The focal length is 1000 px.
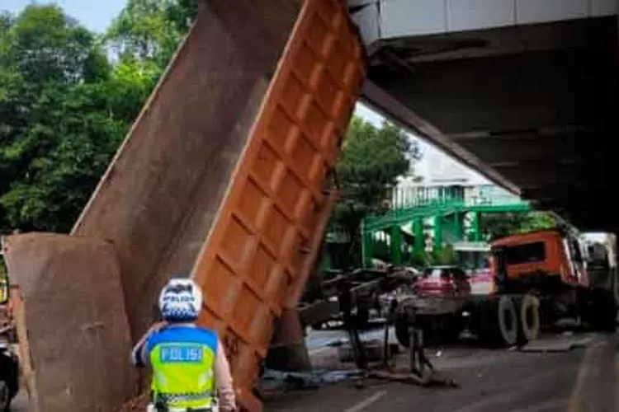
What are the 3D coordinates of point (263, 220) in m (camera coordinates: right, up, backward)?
(-0.45, -0.14, -9.83)

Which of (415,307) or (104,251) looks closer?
(104,251)

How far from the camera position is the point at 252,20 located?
485 inches

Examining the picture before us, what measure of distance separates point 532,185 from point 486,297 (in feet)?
49.1

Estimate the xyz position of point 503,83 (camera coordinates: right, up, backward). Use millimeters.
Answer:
(3093, 1959, -15930)

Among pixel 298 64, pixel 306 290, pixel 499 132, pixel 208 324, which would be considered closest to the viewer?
pixel 208 324

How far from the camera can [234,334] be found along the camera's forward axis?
9.19m

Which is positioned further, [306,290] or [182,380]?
[306,290]

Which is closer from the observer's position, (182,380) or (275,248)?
(182,380)

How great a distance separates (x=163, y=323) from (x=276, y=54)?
7.85 m

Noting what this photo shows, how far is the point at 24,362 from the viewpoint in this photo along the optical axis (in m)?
7.92

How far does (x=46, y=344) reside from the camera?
26.5 ft

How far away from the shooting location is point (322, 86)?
1098cm

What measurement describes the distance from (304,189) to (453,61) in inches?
181

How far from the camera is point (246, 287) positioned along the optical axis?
9.50 metres

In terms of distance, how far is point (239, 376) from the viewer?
29.8ft

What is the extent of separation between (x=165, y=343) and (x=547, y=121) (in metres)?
16.1

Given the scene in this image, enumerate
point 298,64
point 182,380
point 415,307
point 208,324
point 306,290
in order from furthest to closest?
point 415,307
point 306,290
point 298,64
point 208,324
point 182,380

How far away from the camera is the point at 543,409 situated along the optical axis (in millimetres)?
11000

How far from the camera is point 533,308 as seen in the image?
20141 millimetres

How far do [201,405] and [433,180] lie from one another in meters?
70.9

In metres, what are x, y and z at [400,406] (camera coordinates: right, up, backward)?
(1.05, -2.31, -11.45)

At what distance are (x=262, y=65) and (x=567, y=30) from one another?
3.76 meters
